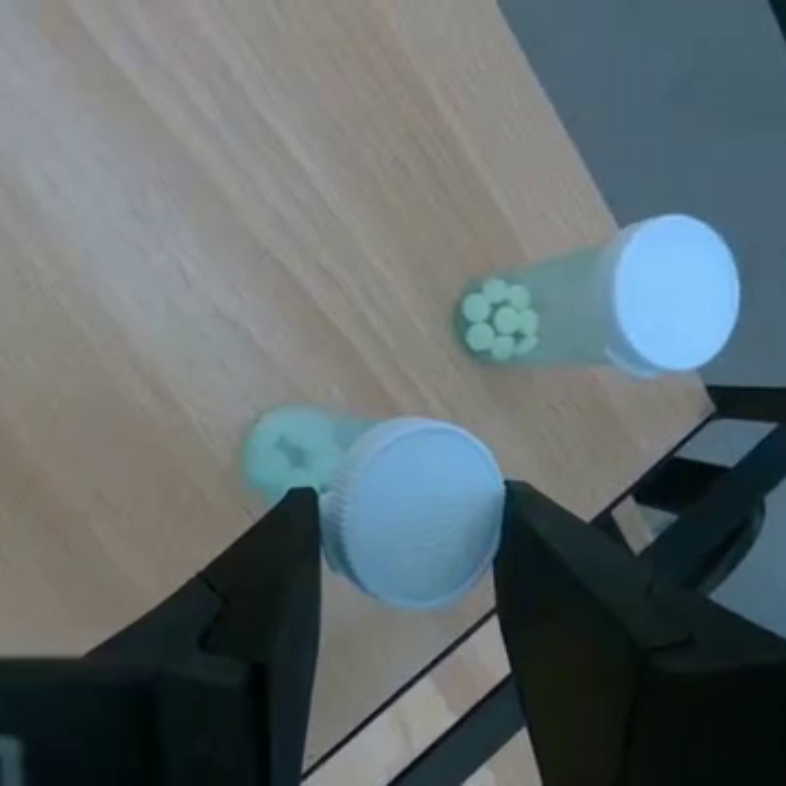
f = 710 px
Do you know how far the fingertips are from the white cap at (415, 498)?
The distance separating the white cap at (415, 498) from the fingertips is 0.012 m.

